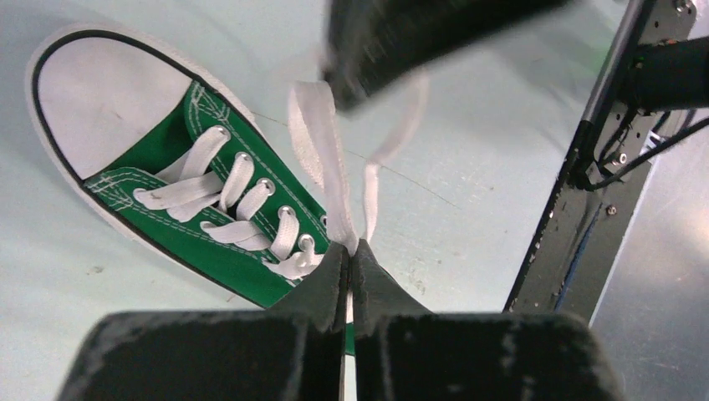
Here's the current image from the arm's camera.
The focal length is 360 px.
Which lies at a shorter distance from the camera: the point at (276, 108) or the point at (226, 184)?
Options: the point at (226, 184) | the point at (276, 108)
the point at (226, 184)
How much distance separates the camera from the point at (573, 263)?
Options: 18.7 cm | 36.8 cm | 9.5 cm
36.8 cm
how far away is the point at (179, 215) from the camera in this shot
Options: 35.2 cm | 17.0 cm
17.0 cm
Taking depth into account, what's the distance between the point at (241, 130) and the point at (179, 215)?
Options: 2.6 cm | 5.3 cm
5.3 cm
